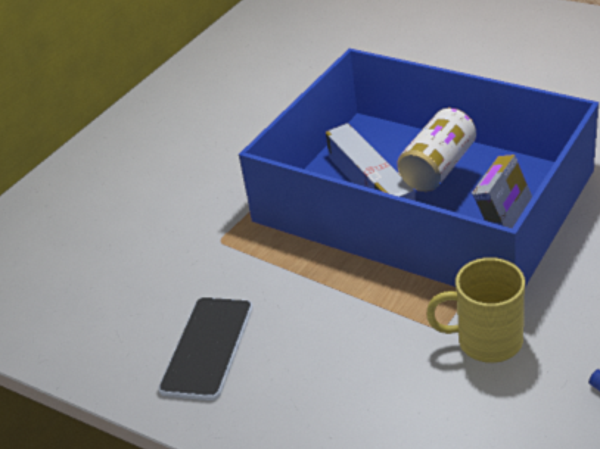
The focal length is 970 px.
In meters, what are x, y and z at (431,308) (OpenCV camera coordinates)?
(0.152, 0.098, 1.130)

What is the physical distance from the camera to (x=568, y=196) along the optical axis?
4.250 feet

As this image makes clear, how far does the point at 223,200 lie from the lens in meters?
1.441

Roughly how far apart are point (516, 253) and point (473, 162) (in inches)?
11.96

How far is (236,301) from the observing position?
1266mm

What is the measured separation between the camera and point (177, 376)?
1.182m

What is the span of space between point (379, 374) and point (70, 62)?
0.757 metres

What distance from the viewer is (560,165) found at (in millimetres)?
1222

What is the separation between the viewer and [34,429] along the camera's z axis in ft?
5.693

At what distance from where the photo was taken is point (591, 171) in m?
1.374

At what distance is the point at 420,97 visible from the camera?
4.830ft

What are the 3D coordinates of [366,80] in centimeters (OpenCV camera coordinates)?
(10.3, -22.6, 151.1)

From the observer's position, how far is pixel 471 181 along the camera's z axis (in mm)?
1397

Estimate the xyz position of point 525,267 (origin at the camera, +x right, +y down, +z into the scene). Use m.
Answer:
(0.281, 0.054, 1.203)
